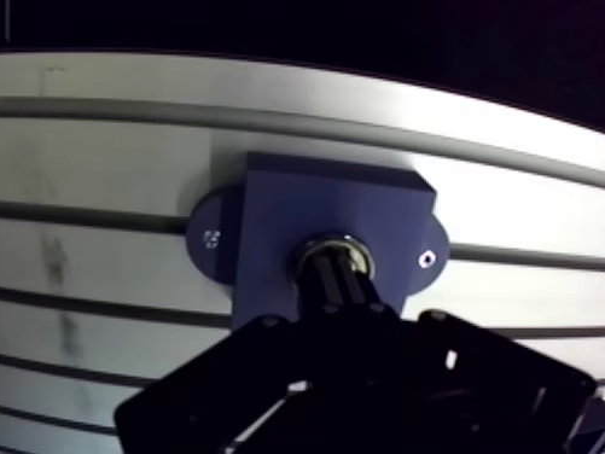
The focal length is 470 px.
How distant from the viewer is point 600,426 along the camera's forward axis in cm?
26.9

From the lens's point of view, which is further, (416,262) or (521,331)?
(521,331)

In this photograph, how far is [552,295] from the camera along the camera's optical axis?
242 mm

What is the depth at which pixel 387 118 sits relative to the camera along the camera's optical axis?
7.41 inches

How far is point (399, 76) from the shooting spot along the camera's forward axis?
18.6 cm

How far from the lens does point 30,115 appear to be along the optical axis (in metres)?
0.172

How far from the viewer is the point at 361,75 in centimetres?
18.1

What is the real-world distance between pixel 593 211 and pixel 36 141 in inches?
11.08

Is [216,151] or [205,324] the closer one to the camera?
[216,151]

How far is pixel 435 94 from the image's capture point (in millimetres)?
186

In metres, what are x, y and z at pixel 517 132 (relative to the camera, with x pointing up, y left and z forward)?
(0.044, -0.101, 0.196)

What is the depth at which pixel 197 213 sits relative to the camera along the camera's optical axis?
0.618 feet

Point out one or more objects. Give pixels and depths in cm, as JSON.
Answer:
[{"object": "bearing", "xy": [344, 245], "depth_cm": 17.9}]

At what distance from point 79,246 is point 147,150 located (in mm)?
59

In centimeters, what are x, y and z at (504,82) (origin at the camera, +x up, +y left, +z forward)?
(6.5, -9.4, 19.1)

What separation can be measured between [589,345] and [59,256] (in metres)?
0.330

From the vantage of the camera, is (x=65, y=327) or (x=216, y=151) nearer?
(x=216, y=151)

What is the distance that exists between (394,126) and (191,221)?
9.4 centimetres
